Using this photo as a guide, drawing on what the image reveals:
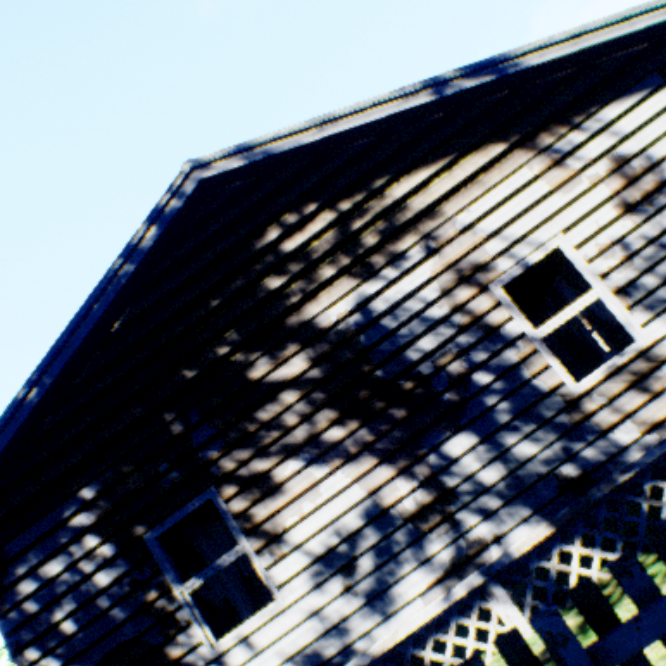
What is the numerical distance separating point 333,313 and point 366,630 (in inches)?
142

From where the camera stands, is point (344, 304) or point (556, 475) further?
point (344, 304)

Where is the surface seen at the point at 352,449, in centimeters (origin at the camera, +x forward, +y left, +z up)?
(627, -24, -135)

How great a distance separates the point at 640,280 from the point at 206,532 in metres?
10.1

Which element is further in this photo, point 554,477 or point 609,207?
point 609,207

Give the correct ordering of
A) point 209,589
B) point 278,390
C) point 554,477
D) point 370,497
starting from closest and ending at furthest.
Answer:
point 554,477 < point 370,497 < point 278,390 < point 209,589

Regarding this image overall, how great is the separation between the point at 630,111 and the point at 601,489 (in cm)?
440

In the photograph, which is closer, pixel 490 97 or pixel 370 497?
pixel 370 497

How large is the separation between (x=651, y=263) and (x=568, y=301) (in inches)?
288

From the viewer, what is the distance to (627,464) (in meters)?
5.50

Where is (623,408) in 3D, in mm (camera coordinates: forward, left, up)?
(5704, -3181, -821)

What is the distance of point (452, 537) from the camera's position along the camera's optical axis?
5810mm

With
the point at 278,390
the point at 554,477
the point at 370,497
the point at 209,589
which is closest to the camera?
the point at 554,477

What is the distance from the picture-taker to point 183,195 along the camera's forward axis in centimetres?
686

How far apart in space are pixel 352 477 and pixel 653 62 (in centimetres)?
603

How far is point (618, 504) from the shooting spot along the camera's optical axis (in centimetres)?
559

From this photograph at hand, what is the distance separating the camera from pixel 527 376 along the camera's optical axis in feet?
19.7

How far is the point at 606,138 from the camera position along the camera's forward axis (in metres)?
6.41

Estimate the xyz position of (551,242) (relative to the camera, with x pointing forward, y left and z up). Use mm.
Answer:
(6269, -2538, 1038)

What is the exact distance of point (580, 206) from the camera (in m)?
6.30

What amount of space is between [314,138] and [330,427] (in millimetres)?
3345

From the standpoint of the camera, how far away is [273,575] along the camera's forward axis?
616 centimetres

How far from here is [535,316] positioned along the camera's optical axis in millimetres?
15851
